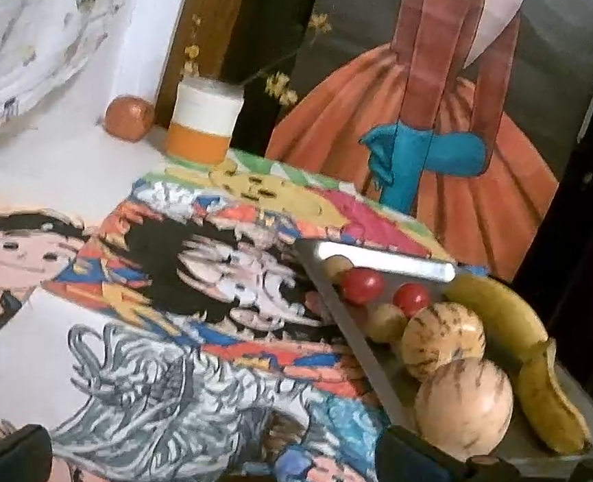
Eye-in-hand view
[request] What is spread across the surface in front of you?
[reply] Colourful cartoon-style drawings
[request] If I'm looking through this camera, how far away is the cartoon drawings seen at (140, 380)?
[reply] Roughly 8.3 inches.
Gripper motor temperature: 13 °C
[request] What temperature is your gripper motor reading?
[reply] 13 °C
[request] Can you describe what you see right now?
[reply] I see a tray of fruit beside colourful cartoon-style drawings, with a white and orange container and a round reddish-orange object further back, and a large picture of a figure in an orange skirt behind them.
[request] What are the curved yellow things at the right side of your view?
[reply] Bananas
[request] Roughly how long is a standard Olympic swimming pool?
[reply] An Olympic swimming pool is 50 metres long.
